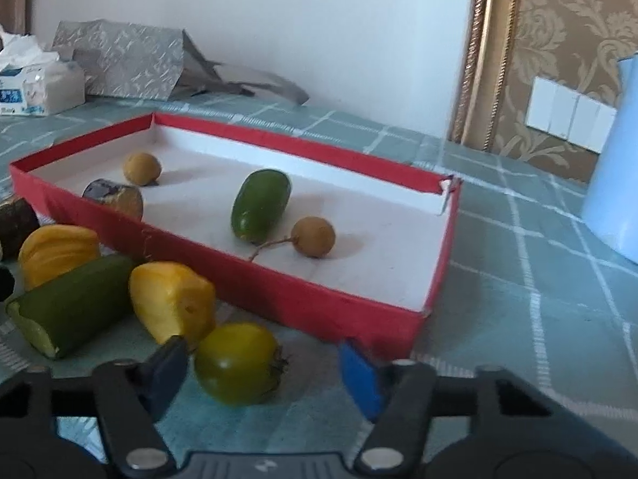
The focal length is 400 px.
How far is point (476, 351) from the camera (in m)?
0.192
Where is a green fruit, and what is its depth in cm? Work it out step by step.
Pixel: (239, 362)
Endpoints: (197, 348), (279, 377)
Size in pixels = √((279 - 197)² + (377 - 348)²) = 87 px
Physical size ≈ 3.4 cm
Depth = focal length × physical size / size in pixels = 400 × 3.4 / 87 = 15.6 cm
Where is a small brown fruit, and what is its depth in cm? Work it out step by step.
Pixel: (140, 168)
Endpoints: (122, 169), (161, 169)
Size in pixels = 161 - 122 = 39 px
Physical size ≈ 3.2 cm
Depth = focal length × physical size / size in pixels = 400 × 3.2 / 39 = 32.8 cm
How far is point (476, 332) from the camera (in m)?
0.205
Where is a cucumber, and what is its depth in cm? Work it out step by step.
Pixel: (263, 197)
Endpoints: (237, 194), (281, 215)
Size in pixels = √((281 - 237)² + (215 - 194)²) = 49 px
Physical size ≈ 3.2 cm
Depth = focal length × physical size / size in pixels = 400 × 3.2 / 49 = 26.1 cm
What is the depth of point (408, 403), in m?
0.072
